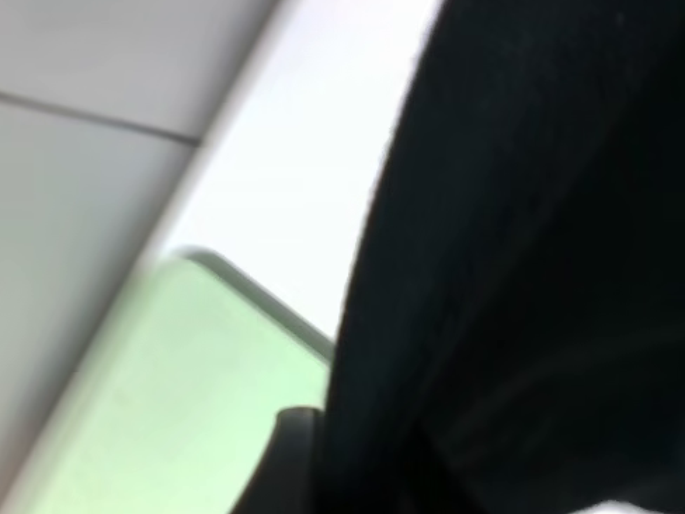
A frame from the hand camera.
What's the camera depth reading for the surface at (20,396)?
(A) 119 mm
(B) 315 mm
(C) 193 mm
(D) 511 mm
D
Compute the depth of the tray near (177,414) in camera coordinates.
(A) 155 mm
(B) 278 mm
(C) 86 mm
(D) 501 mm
D
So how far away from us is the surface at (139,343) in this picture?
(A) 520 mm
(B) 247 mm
A
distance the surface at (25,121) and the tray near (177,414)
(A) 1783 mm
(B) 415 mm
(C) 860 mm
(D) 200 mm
D
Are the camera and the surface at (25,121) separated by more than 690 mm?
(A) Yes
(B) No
B
